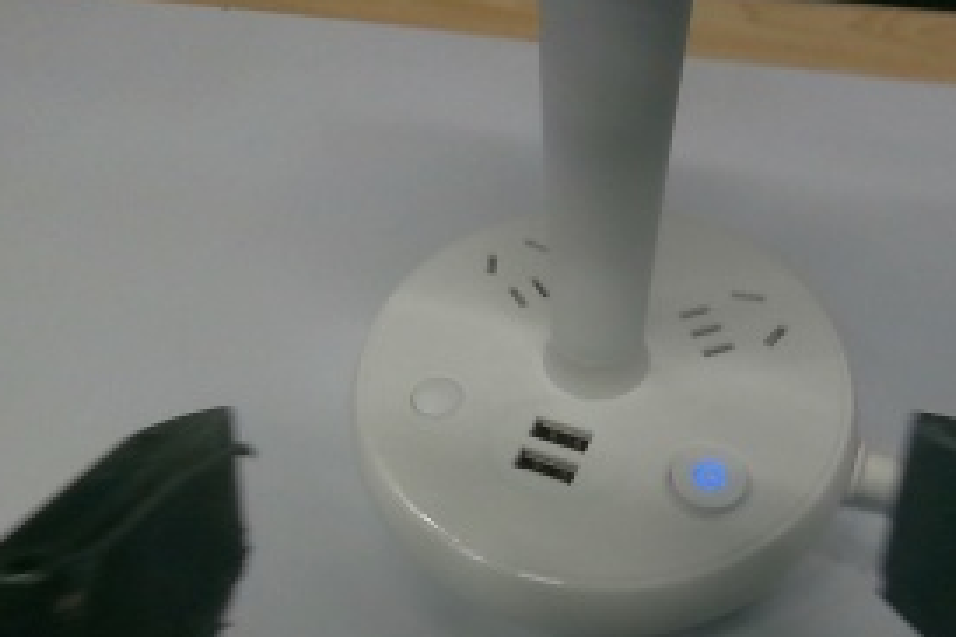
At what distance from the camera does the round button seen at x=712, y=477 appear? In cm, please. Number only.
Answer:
15.9
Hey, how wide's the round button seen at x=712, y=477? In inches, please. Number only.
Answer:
0.6
